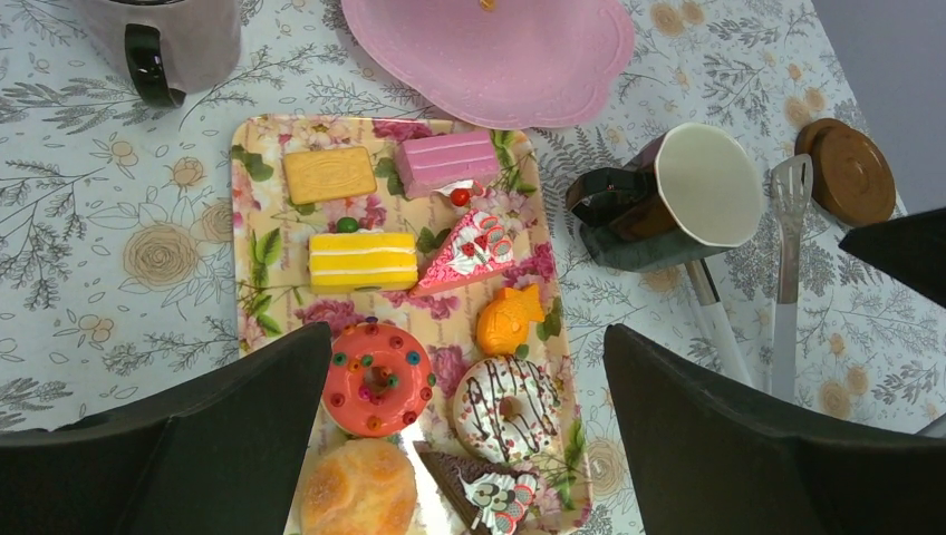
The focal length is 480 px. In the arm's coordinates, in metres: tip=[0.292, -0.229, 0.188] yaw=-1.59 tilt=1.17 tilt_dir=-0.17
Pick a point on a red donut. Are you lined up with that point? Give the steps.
Red donut: at (379, 381)
Where the gripper would land if it went straight down: (387, 366)
Offset right in the picture ~ -0.003 m
Offset up in the picture ~ -0.008 m
Picture right, in the arm's axes = (cos(yaw), sin(yaw)) = (cos(-1.59), sin(-1.59)) = (-0.019, -1.000)
Picture up, in the arm's axes = (-sin(yaw), cos(yaw)) = (1.000, -0.019)
Move = offset right * picture right + offset up * picture up = -0.003 * (-0.019, -1.000) + (-0.008) * (1.000, -0.019) = (-0.008, 0.003) m
Goal = tip + move = (0.292, -0.229) + (-0.008, 0.003) = (0.284, -0.226) m
Length of the move = sqrt((-0.008)**2 + 0.003**2) = 0.009 m
Lined up (within 0.02 m)? 0.009 < 0.02, so yes
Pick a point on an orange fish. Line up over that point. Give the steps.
Orange fish: at (513, 309)
Where the gripper would land if it went straight down: (387, 366)
Offset right in the picture ~ 0.087 m
Offset up in the picture ~ 0.043 m
Picture right, in the arm's axes = (cos(yaw), sin(yaw)) = (cos(-1.59), sin(-1.59)) = (-0.019, -1.000)
Picture up, in the arm's axes = (-sin(yaw), cos(yaw)) = (1.000, -0.019)
Move = offset right * picture right + offset up * picture up = 0.087 * (-0.019, -1.000) + 0.043 * (1.000, -0.019) = (0.041, -0.088) m
Goal = tip + move = (0.292, -0.229) + (0.041, -0.088) = (0.333, -0.317) m
Length of the move = sqrt(0.041**2 + (-0.088)**2) = 0.097 m
Lined up to begin with (within 0.02 m)? 0.097 >= 0.02, so no
